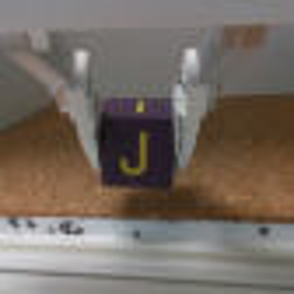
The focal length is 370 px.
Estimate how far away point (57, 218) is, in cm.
20.0
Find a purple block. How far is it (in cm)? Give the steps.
Pixel: (138, 138)
Endpoints: (103, 143), (173, 143)
Size in pixels = 173 - 103 = 70 px
True size ≈ 3.5 cm
Depth = focal length × true size / size in pixels = 370 × 3.5 / 70 = 18.5 cm
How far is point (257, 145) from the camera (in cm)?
28.4
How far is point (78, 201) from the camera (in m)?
0.21
